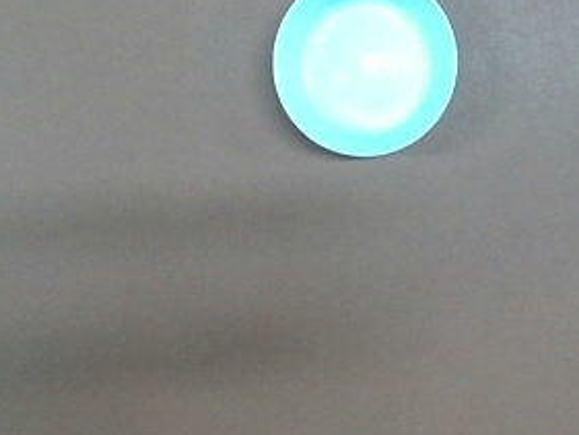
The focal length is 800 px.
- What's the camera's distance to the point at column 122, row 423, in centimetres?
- 60.9 cm.
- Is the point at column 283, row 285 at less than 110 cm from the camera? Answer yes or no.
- Yes.
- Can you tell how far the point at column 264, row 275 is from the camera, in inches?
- 23.0 in.
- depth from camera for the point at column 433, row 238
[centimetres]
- 56.9 cm.
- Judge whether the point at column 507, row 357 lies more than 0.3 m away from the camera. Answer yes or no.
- Yes.
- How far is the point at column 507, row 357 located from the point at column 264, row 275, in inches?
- 7.4 in.
